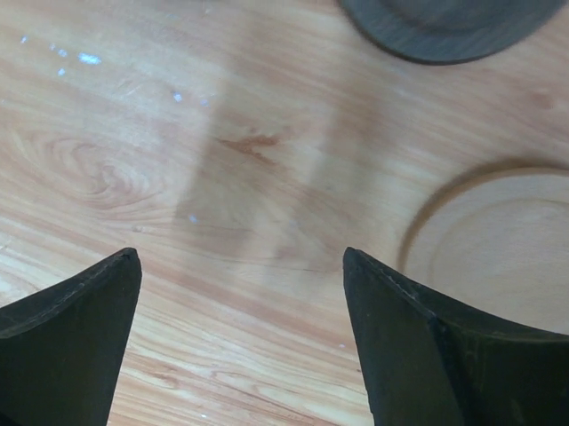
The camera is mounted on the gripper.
1. How far apart sideways are the gripper tips and the pale wooden coaster at pixel column 516, row 246, and in what direction in meters? No need to be exact.
0.13 m to the right.
2. how far ahead along the gripper direction is the dark coaster at pixel column 433, row 31
Answer in meters. No need to be exact.
0.05 m.
3. What distance is the pale wooden coaster at pixel column 516, row 246 from the camera at in meters? No need to be exact.
0.17 m.
4. To grab the dark coaster at pixel column 433, row 31, do I steer left or right?
Right.
